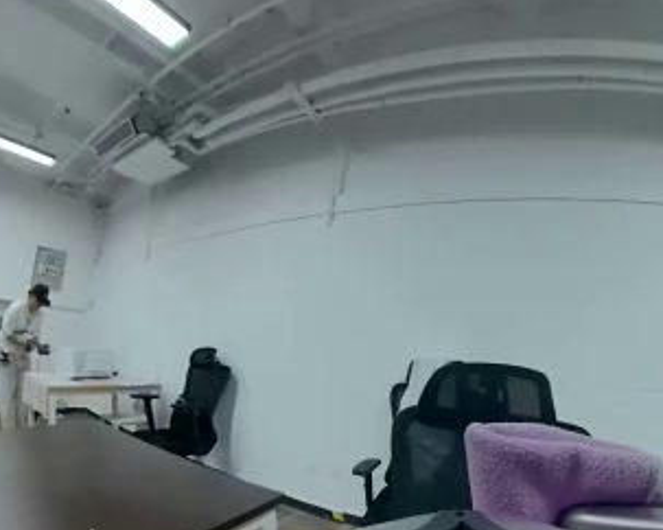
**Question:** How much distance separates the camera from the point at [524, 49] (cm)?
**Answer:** about 147.4 cm

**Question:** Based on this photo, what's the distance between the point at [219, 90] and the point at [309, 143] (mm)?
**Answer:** about 901 mm

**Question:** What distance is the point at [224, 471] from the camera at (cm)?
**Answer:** about 248.5 cm

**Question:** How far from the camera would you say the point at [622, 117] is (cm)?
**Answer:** about 157.3 cm

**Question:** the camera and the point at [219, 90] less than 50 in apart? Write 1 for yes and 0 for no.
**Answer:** 0

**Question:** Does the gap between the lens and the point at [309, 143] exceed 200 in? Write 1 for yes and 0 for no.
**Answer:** 0

